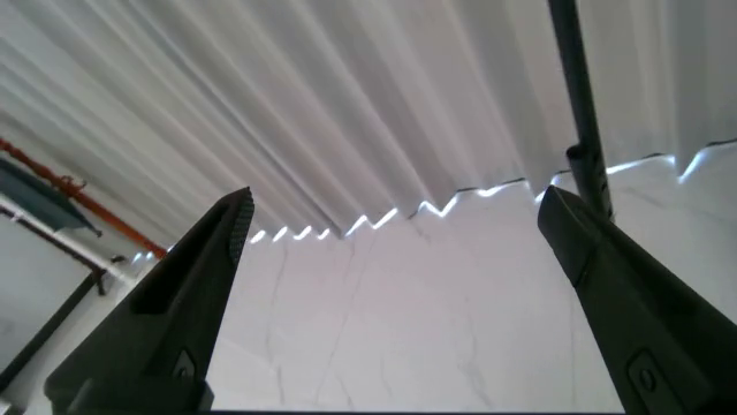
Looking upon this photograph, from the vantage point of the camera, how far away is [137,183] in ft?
6.870

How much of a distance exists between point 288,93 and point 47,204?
163.1 centimetres

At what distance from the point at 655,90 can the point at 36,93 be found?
2.420 meters

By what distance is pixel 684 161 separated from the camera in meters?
1.113

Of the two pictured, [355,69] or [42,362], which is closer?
[355,69]

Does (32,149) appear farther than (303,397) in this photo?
Yes

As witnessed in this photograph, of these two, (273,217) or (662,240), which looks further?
(273,217)

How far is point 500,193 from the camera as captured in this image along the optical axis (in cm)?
150.3

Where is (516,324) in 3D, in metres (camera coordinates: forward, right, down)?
(1.112, 0.449, 0.347)

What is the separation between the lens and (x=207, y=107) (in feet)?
4.798

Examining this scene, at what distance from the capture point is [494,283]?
4.081 ft

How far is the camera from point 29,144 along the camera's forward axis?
6.747 feet

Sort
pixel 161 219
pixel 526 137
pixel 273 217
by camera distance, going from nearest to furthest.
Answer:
pixel 526 137
pixel 273 217
pixel 161 219

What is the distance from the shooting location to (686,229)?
1.030 metres

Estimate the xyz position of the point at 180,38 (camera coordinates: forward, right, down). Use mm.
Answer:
(1271, -638, -583)

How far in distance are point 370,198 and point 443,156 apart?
0.397 metres

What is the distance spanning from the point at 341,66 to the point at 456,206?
75.0cm

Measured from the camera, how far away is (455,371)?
111.0 cm

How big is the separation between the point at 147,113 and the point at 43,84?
50.5cm

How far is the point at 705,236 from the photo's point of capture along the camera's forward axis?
3.262 ft

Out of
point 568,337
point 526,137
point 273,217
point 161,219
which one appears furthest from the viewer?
point 161,219

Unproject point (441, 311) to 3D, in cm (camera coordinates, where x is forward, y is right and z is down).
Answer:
(127.7, 25.8, 35.3)

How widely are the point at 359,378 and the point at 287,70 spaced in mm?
1071
